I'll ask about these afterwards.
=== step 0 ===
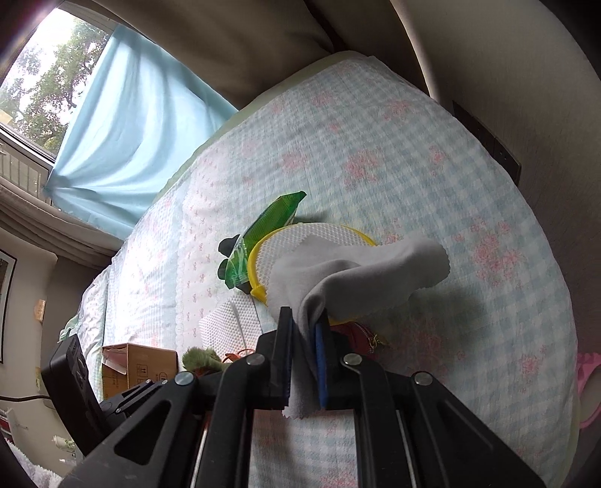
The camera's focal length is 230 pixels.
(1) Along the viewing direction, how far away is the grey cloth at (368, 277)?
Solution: 11.7 cm.
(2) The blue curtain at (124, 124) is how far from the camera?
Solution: 64.9 cm.
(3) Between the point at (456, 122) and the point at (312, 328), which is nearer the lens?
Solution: The point at (312, 328).
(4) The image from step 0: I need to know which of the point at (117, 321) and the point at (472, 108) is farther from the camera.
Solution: The point at (117, 321).
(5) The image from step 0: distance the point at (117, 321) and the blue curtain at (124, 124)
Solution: 84.2 cm.
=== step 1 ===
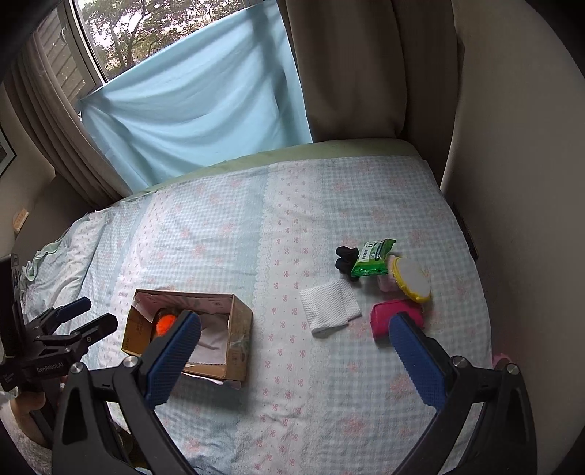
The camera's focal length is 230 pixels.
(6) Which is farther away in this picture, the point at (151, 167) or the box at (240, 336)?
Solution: The point at (151, 167).
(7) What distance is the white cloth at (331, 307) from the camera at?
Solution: 45.3 cm.
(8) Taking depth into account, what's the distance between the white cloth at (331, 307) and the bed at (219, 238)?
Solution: 38.6 cm.
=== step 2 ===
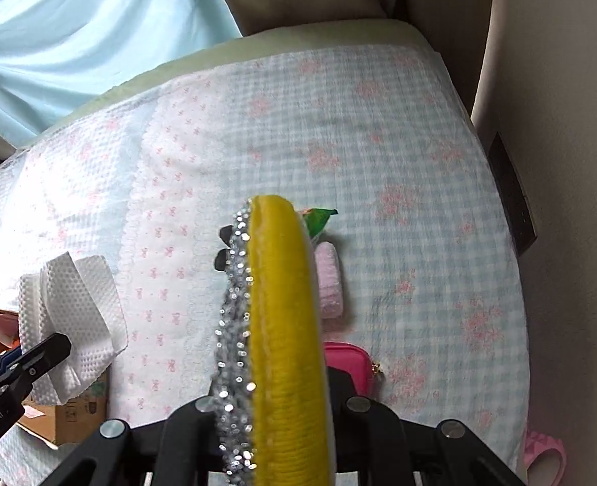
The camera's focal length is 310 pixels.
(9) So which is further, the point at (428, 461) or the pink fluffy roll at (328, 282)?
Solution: The pink fluffy roll at (328, 282).
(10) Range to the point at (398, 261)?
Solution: 32.9 cm.
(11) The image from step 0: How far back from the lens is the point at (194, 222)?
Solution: 45.2 cm.
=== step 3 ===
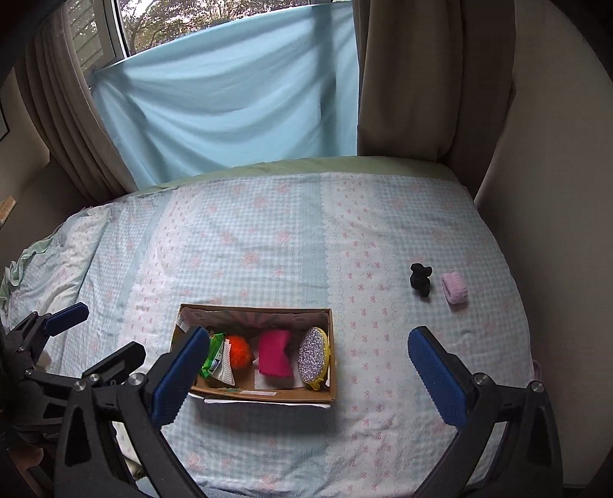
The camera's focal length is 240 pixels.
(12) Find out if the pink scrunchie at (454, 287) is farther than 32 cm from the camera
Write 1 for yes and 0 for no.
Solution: 1
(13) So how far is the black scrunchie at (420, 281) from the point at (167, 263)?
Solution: 71.0 cm.
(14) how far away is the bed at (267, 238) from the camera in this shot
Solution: 64.7 cm.
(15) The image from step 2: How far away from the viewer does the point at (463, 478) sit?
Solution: 4.6 cm.
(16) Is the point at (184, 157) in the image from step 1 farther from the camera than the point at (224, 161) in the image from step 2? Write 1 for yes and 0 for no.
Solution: 1
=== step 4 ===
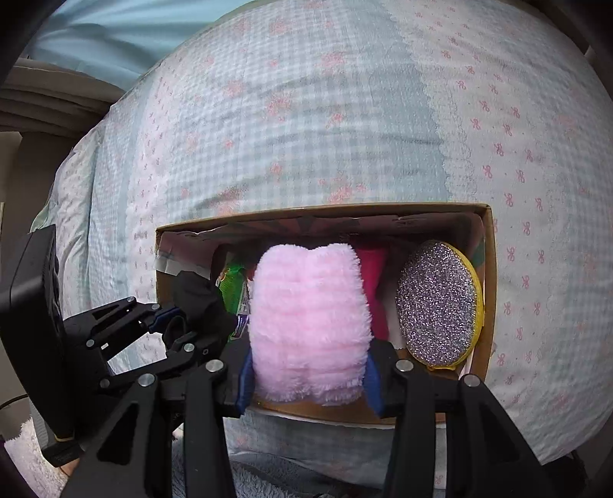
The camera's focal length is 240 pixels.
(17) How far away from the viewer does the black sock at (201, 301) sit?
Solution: 14.3 cm.
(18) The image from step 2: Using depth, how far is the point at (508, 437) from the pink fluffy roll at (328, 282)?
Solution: 26.3 cm.
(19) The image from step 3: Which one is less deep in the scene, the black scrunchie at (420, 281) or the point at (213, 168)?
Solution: The black scrunchie at (420, 281).
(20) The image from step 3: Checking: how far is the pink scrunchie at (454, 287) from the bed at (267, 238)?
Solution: 50.4 cm.
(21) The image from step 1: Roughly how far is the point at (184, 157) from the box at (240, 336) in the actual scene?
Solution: 109.6 cm.
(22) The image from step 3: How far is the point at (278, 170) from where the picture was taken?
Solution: 81.7 cm.
